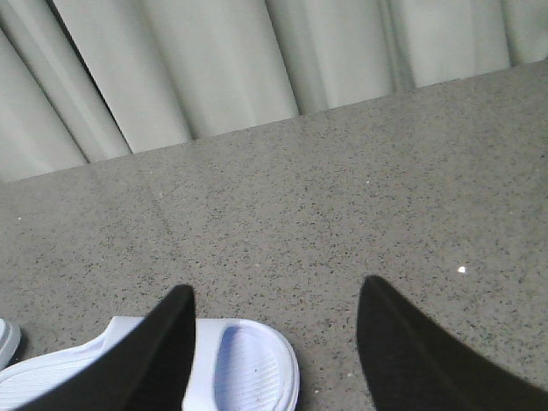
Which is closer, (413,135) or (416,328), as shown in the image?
(416,328)

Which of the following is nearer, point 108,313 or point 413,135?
point 108,313

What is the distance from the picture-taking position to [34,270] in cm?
47.6

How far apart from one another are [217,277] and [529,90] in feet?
1.390

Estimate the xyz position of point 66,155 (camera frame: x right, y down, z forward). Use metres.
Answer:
(-0.319, -0.076, 0.666)

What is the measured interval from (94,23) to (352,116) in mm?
352

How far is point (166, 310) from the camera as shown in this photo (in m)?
0.097

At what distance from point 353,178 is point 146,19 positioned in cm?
34.9

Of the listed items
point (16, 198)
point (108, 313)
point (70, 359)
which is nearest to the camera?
point (70, 359)

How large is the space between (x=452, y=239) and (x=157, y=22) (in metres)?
0.460

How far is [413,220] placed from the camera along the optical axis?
1.257 ft

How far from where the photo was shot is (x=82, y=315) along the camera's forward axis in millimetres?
399

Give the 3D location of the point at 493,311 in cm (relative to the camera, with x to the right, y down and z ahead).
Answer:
(14.9, 7.1, 29.4)

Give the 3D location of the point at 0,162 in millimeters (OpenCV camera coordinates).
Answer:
(-432, -69, 686)

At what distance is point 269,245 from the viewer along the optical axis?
0.408 meters

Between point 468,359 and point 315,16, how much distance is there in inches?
21.11

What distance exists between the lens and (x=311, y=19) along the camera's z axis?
0.545 m

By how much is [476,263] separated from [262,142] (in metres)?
0.328

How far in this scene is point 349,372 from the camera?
11.30 inches

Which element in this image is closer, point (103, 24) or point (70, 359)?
point (70, 359)

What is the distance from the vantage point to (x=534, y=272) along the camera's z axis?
12.18 inches

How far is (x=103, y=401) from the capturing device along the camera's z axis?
66mm

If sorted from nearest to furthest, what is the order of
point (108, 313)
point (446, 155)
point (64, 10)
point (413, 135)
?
point (108, 313) < point (446, 155) < point (413, 135) < point (64, 10)
